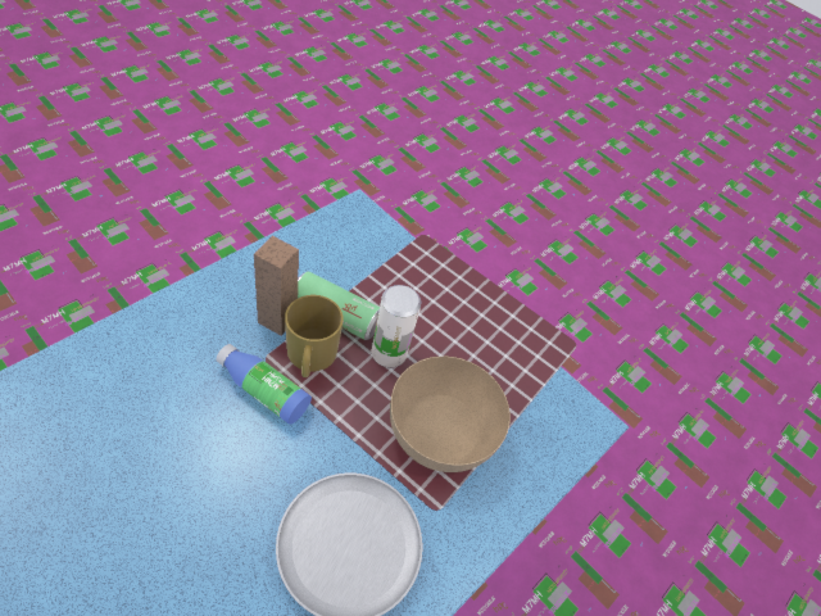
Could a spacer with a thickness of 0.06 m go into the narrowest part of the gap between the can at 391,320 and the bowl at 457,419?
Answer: no
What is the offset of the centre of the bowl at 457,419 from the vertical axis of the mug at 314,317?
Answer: 0.22 m
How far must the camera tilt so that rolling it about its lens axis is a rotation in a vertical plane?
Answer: 52 deg
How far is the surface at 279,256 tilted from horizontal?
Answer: 0 deg
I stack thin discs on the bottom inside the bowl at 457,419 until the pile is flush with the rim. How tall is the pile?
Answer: 0.06 m
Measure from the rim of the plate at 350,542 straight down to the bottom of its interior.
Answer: 0.01 m
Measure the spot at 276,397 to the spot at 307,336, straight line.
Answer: 0.13 m
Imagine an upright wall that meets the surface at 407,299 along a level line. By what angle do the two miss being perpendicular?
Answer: 0 deg
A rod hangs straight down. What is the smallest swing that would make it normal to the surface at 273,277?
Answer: 90 deg
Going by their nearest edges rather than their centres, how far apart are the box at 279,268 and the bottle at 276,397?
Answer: 0.06 m
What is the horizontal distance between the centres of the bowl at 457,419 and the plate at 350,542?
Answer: 0.20 m
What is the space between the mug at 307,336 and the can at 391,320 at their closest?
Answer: 0.05 m
